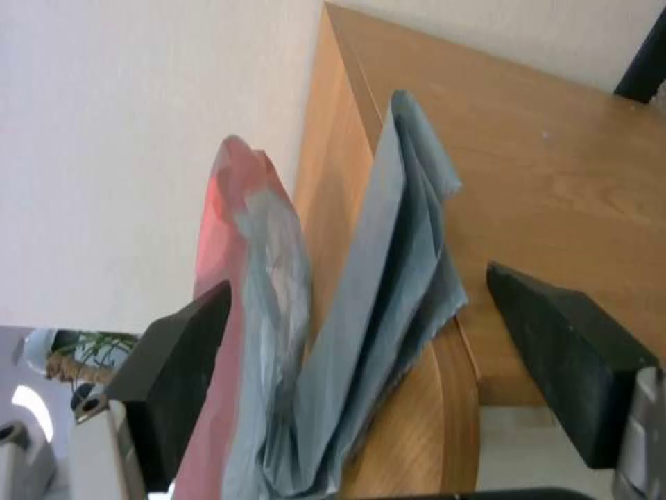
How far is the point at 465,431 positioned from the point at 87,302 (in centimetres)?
56.5

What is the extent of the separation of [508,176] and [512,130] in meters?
0.066

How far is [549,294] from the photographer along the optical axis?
9.8 cm

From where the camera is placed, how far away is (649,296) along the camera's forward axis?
0.509 feet

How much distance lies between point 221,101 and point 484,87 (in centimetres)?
27.4

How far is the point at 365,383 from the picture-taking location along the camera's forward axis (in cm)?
12.3

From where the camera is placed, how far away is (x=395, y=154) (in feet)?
0.366

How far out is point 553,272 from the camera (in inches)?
5.74

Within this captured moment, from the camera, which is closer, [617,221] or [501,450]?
[501,450]

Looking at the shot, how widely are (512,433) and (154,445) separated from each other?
111mm

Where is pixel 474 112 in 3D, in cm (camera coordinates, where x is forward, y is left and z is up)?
(24.6, -10.3, 7.7)

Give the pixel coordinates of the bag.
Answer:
(333, 333)

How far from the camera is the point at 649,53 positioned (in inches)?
16.35

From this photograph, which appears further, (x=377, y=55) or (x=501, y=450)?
(x=377, y=55)

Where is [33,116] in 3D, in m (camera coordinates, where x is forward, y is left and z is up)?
(0.356, 0.323, 0.109)

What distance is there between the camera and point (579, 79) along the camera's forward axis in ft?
1.401

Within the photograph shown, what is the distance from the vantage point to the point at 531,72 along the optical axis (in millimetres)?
383

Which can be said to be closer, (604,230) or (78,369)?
(604,230)
